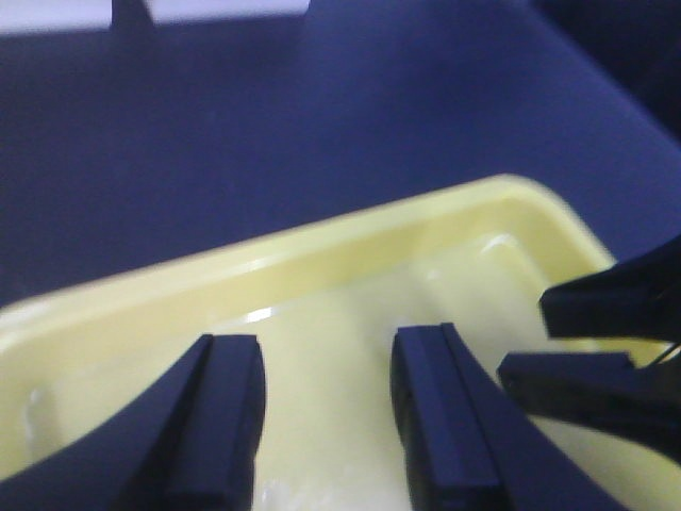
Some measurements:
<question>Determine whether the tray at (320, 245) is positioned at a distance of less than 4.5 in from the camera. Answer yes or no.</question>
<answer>No</answer>
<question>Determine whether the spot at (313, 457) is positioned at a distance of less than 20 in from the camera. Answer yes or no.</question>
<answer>Yes</answer>
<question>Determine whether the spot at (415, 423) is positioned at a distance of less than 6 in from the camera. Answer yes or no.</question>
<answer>Yes</answer>
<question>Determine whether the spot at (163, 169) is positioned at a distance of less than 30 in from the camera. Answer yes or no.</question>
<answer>Yes</answer>
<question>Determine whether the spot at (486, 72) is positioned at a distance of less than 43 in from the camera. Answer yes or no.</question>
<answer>Yes</answer>
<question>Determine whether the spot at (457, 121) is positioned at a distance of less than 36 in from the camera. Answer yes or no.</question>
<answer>Yes</answer>
